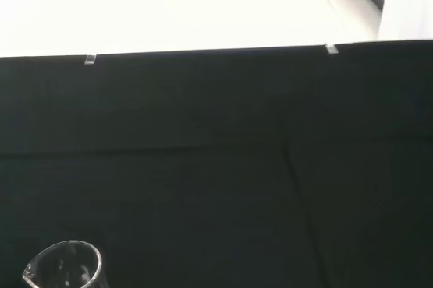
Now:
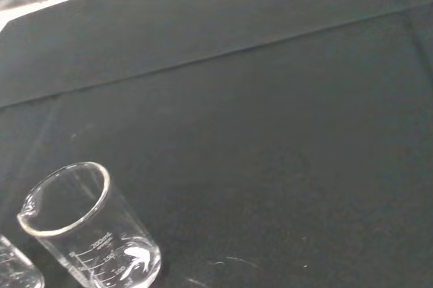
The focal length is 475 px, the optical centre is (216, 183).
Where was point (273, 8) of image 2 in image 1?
[189, 118]
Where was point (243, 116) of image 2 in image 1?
[172, 205]
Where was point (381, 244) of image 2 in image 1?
out of view
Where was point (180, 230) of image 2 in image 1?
out of view
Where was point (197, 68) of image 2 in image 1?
[130, 157]
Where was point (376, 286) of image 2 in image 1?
out of view
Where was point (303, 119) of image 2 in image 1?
[216, 214]
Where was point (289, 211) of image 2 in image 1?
[209, 283]
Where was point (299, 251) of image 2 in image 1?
out of view
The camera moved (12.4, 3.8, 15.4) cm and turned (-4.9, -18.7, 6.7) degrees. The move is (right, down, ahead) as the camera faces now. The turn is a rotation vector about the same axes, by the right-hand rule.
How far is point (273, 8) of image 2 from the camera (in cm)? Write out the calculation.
In image 1: (189, 118)
Lens distortion: small
Without the rotation = (189, 118) rotated by (4.9, 18.7, -6.7) degrees = (337, 67)
Disparity in x = 337 - 273 = 64 px
Pixels from centre = 337 - 216 = 121 px
Depth = (focal length · move right - pixels from centre · move ahead) / disparity = (475 · 12.4 - 121 · 15.4) / 64 = (5890 - 1863.4) / 64 = 4026.6 / 64 = 62.9 cm
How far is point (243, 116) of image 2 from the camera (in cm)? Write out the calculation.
In image 1: (172, 205)
Lens distortion: small
Without the rotation = (172, 205) rotated by (4.9, 18.7, -6.7) degrees = (329, 160)
Disparity in x = 329 - 243 = 86 px
Pixels from centre = 329 - 216 = 113 px
Depth = (focal length · move right - pixels from centre · move ahead) / disparity = (475 · 12.4 - 113 · 15.4) / 86 = (5890 - 1740.2) / 86 = 4149.8 / 86 = 48.3 cm
